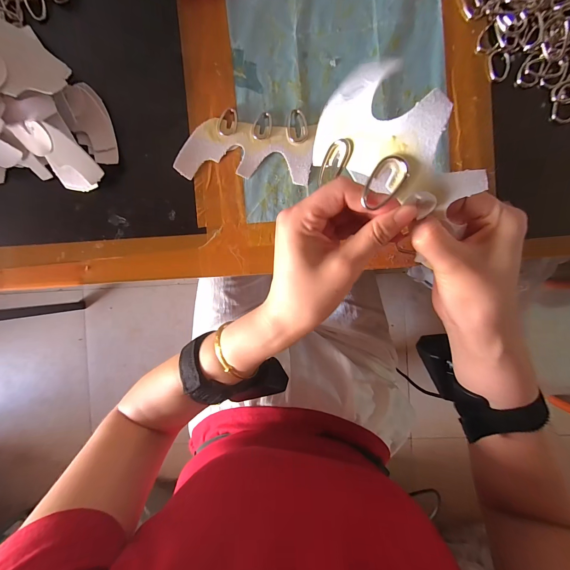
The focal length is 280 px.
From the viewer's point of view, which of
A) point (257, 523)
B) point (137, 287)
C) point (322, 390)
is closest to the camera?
point (257, 523)

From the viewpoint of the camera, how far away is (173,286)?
1.032 m

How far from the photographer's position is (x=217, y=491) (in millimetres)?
207

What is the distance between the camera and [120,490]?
0.223m

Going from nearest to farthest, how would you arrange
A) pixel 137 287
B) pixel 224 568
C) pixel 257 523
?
pixel 224 568
pixel 257 523
pixel 137 287

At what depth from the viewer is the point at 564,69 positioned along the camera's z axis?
10.30 inches

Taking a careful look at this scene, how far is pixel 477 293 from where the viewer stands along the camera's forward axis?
18.8 centimetres

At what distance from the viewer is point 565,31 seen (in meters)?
0.250

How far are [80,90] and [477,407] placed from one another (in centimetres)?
46.8

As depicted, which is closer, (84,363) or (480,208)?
(480,208)

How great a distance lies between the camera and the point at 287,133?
0.280m

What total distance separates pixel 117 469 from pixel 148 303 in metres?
0.883

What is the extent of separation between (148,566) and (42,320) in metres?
1.222

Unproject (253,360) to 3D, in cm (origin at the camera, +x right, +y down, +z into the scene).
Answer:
(-2.5, 6.1, 22.7)

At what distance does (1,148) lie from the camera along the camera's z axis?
269 mm

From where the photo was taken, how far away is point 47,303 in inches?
39.56

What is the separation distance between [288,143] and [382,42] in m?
0.130

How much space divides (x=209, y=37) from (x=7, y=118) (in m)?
0.204

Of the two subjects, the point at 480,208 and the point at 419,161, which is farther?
the point at 480,208

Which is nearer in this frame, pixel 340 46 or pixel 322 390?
pixel 340 46

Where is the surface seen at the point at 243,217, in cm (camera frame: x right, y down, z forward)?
(-4.3, -6.9, 28.8)

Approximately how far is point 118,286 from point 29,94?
925mm

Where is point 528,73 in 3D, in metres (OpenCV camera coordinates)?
(0.230, -0.199, 0.265)
